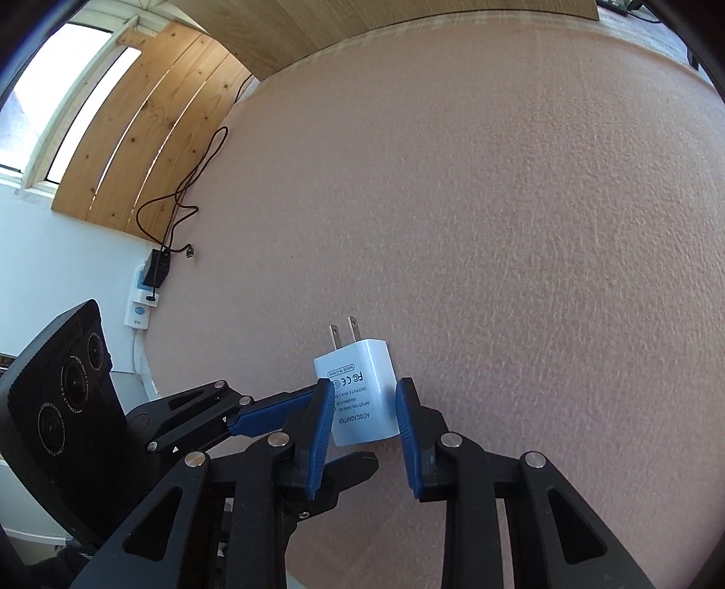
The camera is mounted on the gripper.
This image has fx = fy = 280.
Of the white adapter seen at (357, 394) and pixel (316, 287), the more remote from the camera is pixel (316, 287).
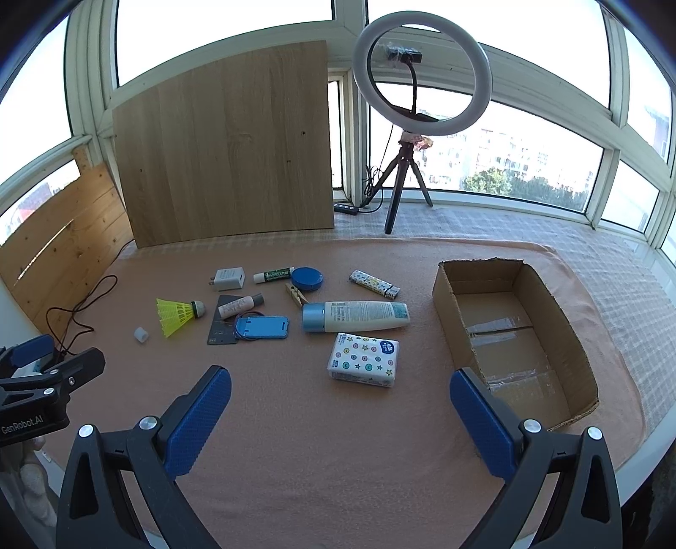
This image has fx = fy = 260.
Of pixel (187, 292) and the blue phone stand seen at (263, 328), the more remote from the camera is pixel (187, 292).
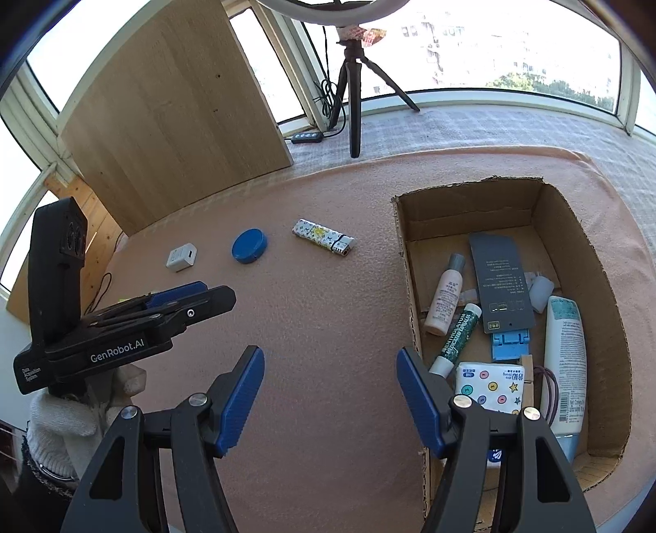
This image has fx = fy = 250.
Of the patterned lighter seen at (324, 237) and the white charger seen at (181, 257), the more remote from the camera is the white charger.
